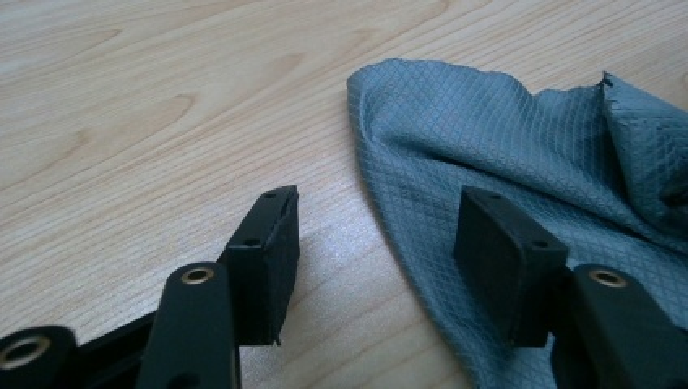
Q1. I'd like the distance from the camera to the spot at [299, 70]. Answer in m. Just the number.
A1. 0.154

Q2. am i right that the spot at [560, 256] is further from camera than the spot at [633, 145]
A2. no

Q3. In terms of depth, which comes first from the camera: the spot at [554, 213] or the spot at [202, 51]?
A3. spot at [554, 213]

Q4. How far away does the spot at [391, 245] sit from the point where this was shot? Answer in m. Just the number.
A4. 0.105

Q5. Camera-to-spot at [132, 300] range? Answer in m. Just the number.
A5. 0.103

